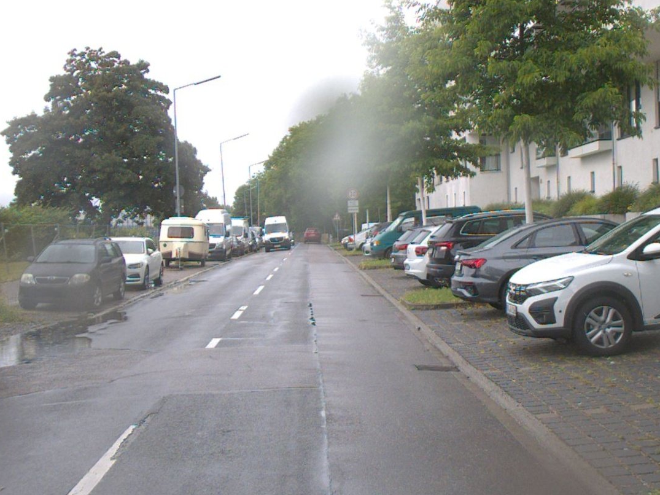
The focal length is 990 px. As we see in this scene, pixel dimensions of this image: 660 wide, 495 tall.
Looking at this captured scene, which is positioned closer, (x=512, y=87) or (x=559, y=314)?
(x=559, y=314)

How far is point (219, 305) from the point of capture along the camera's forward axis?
22543 millimetres

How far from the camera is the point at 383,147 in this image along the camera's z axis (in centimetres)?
3644

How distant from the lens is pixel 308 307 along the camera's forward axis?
20.5 meters

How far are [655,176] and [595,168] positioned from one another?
722 centimetres

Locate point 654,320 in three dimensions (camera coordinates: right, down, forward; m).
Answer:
(3.59, 0.77, 10.97)

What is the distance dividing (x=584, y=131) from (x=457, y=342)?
700 centimetres

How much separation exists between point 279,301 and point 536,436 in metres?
15.4

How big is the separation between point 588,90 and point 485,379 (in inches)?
347

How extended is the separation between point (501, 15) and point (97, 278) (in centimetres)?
1045

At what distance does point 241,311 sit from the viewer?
20.2m

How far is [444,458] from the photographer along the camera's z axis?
681 centimetres

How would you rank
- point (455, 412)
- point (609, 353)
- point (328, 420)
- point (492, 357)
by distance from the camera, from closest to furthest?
point (328, 420)
point (455, 412)
point (609, 353)
point (492, 357)

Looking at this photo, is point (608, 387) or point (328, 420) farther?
point (608, 387)

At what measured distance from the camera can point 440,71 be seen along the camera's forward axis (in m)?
17.7

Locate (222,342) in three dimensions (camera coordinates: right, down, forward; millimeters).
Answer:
(-1548, 1304, 14282)

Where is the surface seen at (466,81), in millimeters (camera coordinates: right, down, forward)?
(2479, -2862, 17958)

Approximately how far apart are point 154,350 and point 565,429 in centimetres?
752

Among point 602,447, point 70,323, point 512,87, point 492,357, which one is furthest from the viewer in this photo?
point 70,323

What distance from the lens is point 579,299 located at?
35.7 ft

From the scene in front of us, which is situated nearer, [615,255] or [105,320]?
[615,255]

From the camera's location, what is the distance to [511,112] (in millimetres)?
17838

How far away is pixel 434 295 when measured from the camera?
19.9 meters
